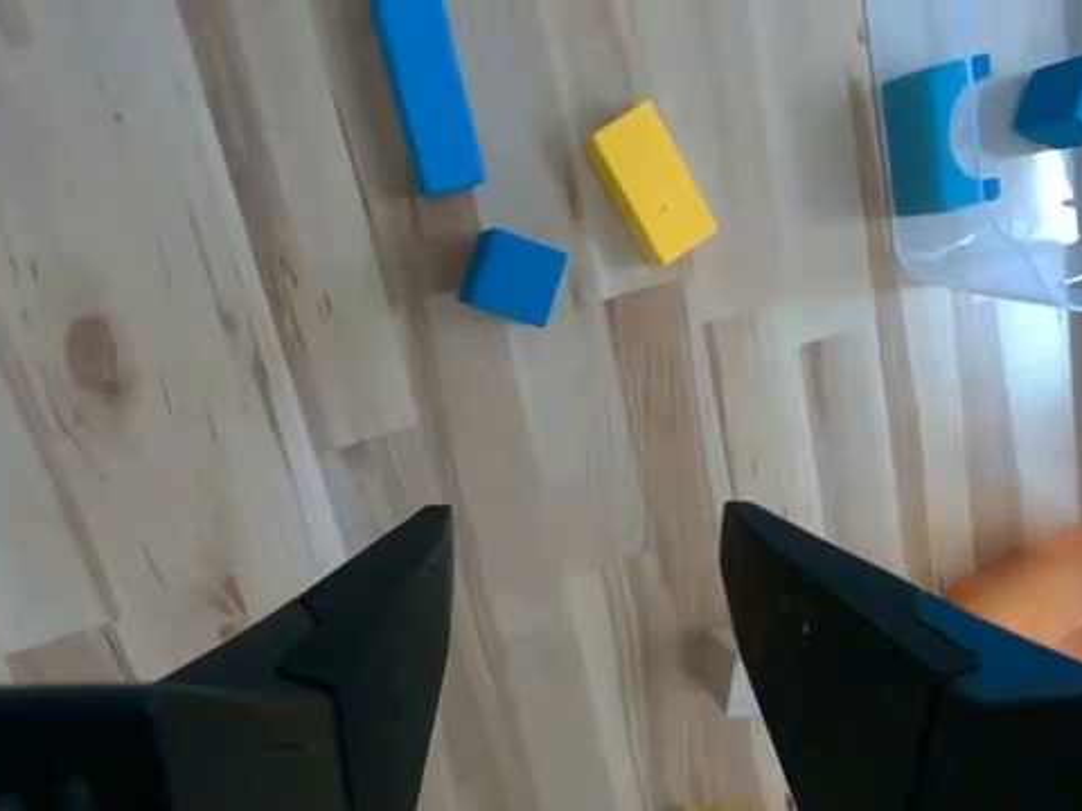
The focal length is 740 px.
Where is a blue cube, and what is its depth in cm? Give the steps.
Pixel: (515, 275)
Opposite edges: (470, 263), (560, 292)
Size in the image = √((560 − 470)² + (292 − 263)²) = 95 px
Real size ≈ 3.6 cm
Depth = focal length × real size ÷ size in the image = 740 × 3.6 ÷ 95 = 28.0 cm
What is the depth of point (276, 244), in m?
0.277
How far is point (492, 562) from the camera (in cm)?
32.1
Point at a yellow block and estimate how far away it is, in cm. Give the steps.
Pixel: (652, 183)
Opposite edges: (613, 119), (690, 249)
Size in the image = √((690 − 613)² + (249 − 119)²) = 151 px
Real size ≈ 6.1 cm
Depth = focal length × real size ÷ size in the image = 740 × 6.1 ÷ 151 = 29.9 cm
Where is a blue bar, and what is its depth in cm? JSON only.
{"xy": [429, 91], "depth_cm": 26.8}
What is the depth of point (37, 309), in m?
0.259
